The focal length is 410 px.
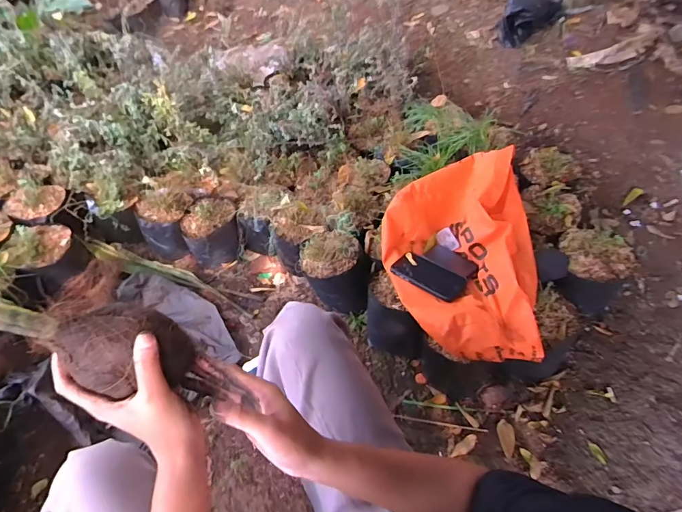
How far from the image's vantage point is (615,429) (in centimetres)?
80.1

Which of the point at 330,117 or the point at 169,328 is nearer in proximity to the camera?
the point at 169,328

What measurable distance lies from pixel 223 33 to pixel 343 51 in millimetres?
882

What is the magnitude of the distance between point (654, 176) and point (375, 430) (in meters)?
1.103

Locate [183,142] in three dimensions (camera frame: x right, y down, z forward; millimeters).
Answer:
(-453, -325, 1174)

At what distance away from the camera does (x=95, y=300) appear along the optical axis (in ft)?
3.569

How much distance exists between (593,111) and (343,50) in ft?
2.547

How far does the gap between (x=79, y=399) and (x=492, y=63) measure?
149.8 centimetres

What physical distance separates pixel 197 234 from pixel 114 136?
368mm

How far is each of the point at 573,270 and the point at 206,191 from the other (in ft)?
3.122

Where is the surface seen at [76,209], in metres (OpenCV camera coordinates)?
(-0.689, -0.121, 1.063)

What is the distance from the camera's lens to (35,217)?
1.068m

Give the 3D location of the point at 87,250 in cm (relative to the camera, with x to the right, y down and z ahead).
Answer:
(-67.2, -1.4, 108.4)

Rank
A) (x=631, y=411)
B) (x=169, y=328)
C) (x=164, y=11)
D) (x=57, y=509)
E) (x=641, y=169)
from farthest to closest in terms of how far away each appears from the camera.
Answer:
(x=164, y=11)
(x=641, y=169)
(x=631, y=411)
(x=57, y=509)
(x=169, y=328)

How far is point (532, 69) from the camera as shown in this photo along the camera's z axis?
52.18 inches

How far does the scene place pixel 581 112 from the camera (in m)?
1.220

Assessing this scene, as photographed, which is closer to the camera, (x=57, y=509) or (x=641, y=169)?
(x=57, y=509)

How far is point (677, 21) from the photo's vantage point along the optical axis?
165.3 centimetres

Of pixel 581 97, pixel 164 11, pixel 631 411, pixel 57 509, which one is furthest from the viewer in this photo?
pixel 164 11

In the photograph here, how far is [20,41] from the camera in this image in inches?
49.99

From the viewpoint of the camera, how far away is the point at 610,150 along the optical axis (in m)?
1.189

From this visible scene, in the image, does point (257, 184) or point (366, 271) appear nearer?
point (366, 271)

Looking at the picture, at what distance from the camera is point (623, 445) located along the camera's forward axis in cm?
78.6
